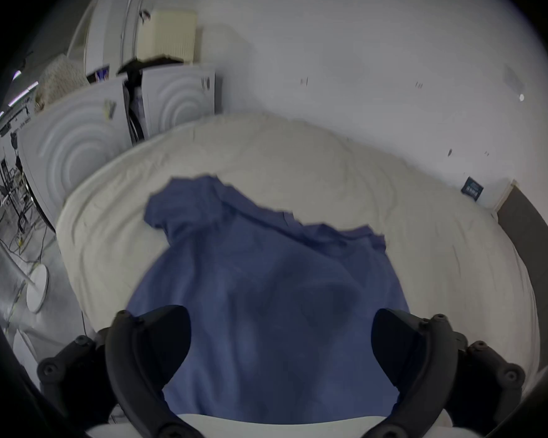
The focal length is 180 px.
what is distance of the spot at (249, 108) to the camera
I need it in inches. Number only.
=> 43.5
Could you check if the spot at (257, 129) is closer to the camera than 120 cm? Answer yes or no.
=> yes
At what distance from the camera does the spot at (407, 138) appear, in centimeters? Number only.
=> 76.6
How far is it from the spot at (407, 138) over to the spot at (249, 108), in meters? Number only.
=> 1.049
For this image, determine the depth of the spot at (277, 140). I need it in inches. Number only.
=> 24.0
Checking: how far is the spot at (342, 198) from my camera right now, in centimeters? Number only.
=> 38.4
